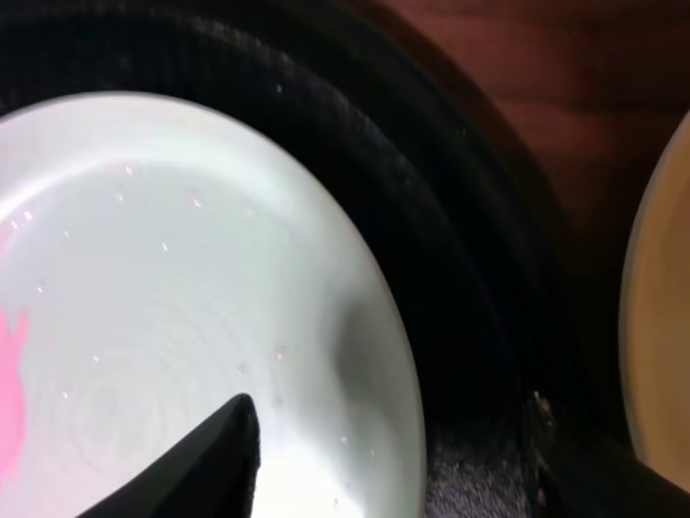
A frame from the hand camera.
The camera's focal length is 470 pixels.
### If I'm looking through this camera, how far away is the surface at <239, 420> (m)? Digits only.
0.086

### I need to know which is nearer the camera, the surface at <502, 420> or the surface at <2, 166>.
surface at <502, 420>

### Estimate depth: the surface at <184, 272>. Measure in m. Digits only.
0.140

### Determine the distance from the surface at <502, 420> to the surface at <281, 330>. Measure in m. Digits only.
0.063

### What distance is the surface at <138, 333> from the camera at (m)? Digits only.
0.142

